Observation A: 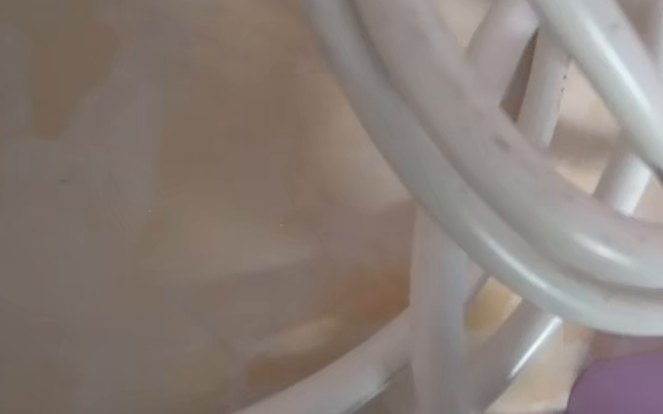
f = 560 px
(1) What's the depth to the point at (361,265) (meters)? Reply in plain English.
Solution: Relative to the camera, the point at (361,265) sits at a depth of 0.088m.
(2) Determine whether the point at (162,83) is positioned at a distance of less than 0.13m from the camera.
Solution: yes
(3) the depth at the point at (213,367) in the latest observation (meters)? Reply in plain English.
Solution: The camera is separated from the point at (213,367) in the latest observation by 0.082m.
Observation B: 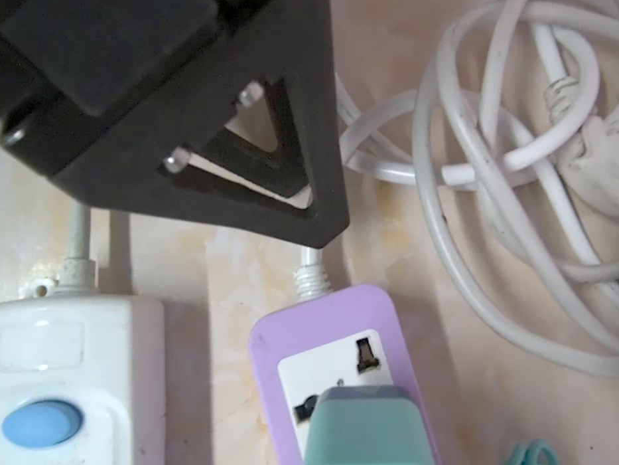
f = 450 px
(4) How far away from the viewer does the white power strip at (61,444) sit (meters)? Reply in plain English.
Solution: From the lens, the white power strip at (61,444) is about 0.141m away.
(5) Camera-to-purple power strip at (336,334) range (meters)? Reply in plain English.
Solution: Measured from the camera, the purple power strip at (336,334) is 0.143m away.
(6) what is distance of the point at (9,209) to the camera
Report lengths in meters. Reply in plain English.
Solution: The estimated depth of the point at (9,209) from the camera is 0.186m.
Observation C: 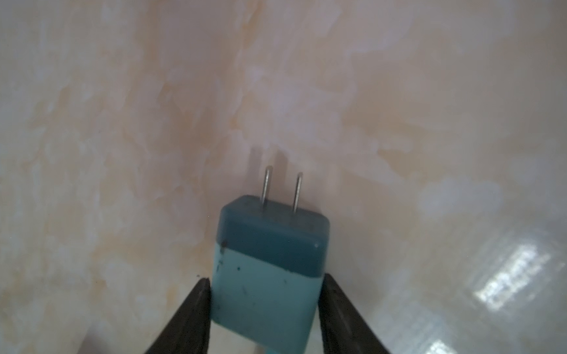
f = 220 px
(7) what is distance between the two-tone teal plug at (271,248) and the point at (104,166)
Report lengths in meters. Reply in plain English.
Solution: The Euclidean distance from the two-tone teal plug at (271,248) to the point at (104,166) measures 0.120m.
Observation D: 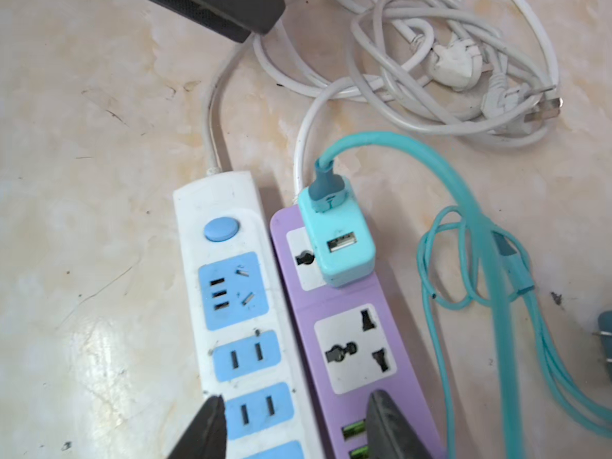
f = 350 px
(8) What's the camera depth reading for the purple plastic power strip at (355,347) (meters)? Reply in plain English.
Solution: From the lens, the purple plastic power strip at (355,347) is about 0.180m away.
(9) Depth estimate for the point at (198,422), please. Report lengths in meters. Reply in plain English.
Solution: The distance between the lens and the point at (198,422) is 0.082m.
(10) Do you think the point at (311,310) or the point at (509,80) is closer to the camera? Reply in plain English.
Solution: Comparing how far the point at (311,310) and the point at (509,80) are from the camera, the nearer is the point at (311,310).
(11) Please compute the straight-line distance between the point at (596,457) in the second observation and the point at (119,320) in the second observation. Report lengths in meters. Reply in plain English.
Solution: The point at (119,320) in the second observation lies at a distance from the point at (596,457) in the second observation of about 0.182m.
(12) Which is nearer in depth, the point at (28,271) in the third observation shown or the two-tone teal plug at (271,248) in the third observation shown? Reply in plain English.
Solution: The point at (28,271) in the third observation shown and the two-tone teal plug at (271,248) in the third observation shown differ in depth, and the closer of them is the two-tone teal plug at (271,248) in the third observation shown.
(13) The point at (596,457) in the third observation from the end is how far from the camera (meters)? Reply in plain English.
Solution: The distance from the camera to the point at (596,457) in the third observation from the end is 0.157m.
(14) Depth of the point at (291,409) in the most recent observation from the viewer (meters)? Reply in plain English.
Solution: The depth of the point at (291,409) in the most recent observation is 0.171m.
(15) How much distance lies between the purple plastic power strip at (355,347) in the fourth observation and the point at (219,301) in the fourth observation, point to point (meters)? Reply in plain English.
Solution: The point at (219,301) in the fourth observation lies at a distance from the purple plastic power strip at (355,347) in the fourth observation of about 0.075m.
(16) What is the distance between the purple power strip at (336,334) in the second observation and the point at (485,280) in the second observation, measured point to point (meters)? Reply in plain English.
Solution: The point at (485,280) in the second observation lies at a distance from the purple power strip at (336,334) in the second observation of about 0.071m.
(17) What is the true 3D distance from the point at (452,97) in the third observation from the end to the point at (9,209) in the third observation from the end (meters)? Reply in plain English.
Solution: The distance separating the point at (452,97) in the third observation from the end and the point at (9,209) in the third observation from the end is roughly 0.167m.
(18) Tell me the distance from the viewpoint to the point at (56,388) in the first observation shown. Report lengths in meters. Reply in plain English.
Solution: The camera sees the point at (56,388) in the first observation shown at a depth of 0.076m.
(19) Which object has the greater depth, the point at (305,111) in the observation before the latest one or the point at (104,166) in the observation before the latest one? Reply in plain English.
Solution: Checking the point at (305,111) in the observation before the latest one against the point at (104,166) in the observation before the latest one, the farther from the camera turns out to be the point at (104,166) in the observation before the latest one.
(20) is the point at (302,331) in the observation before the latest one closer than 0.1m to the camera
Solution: yes
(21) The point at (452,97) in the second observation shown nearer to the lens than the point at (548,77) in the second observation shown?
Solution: yes
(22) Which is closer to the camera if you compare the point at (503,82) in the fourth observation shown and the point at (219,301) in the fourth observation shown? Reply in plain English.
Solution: Between the point at (503,82) in the fourth observation shown and the point at (219,301) in the fourth observation shown, the one closer to the camera is the point at (219,301) in the fourth observation shown.
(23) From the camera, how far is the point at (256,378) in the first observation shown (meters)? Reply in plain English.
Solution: The camera's distance to the point at (256,378) in the first observation shown comes out to 0.084m.
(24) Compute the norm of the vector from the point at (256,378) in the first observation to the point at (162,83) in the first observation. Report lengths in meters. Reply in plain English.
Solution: The estimated distance from the point at (162,83) in the first observation to the point at (256,378) in the first observation is 0.039m.
